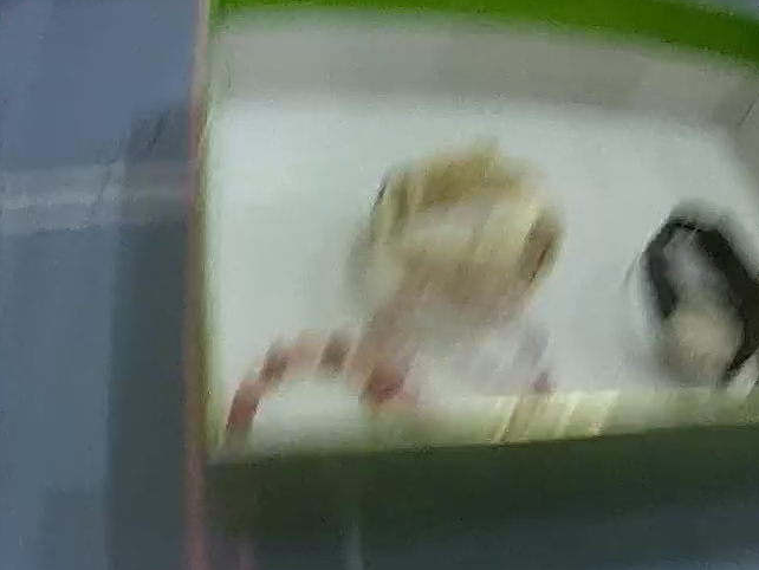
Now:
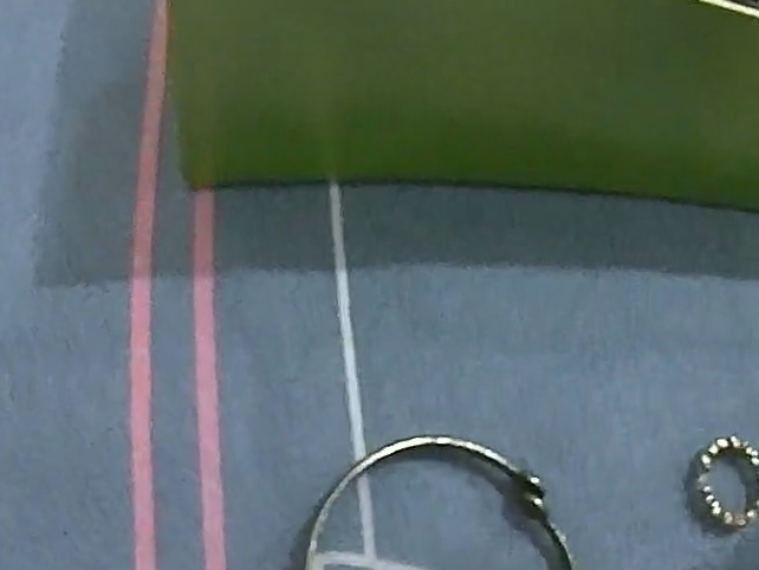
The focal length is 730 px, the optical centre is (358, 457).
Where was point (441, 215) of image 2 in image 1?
[442, 552]
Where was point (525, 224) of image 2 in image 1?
[512, 550]
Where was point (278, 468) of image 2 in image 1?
out of view
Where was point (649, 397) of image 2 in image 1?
out of view
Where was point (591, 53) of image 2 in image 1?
[562, 446]
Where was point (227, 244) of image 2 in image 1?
out of view
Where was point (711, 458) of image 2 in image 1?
out of view
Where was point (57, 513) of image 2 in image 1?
out of view
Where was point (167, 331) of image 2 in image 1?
out of view
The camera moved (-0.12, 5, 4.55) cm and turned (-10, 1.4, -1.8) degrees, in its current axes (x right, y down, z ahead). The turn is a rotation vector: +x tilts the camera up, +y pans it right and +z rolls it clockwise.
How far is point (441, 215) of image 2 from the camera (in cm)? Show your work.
In image 1: (442, 552)
Lens distortion: too large to triangulate
Depth ≈ 17.0 cm
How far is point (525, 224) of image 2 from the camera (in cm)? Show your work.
In image 1: (512, 550)
Lens distortion: too large to triangulate
Depth ≈ 17.3 cm
